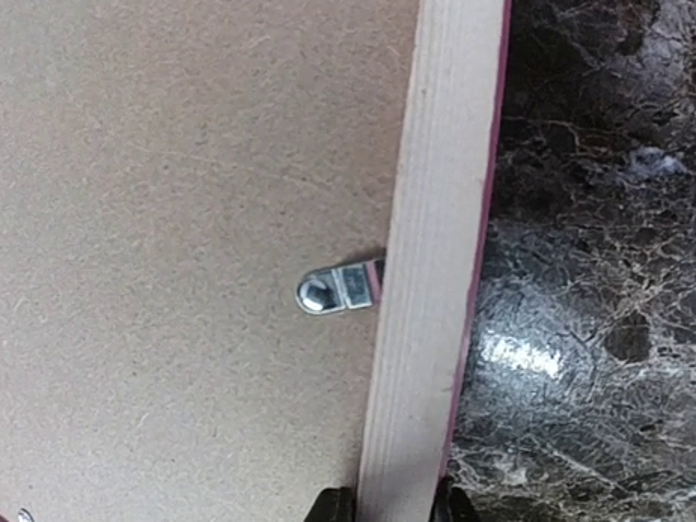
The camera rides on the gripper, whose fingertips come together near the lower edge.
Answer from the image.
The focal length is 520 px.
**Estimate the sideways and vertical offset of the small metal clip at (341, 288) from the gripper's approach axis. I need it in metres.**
Left: 0.011 metres and up: 0.029 metres.

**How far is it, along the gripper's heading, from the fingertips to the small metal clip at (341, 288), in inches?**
Roughly 1.5 inches.

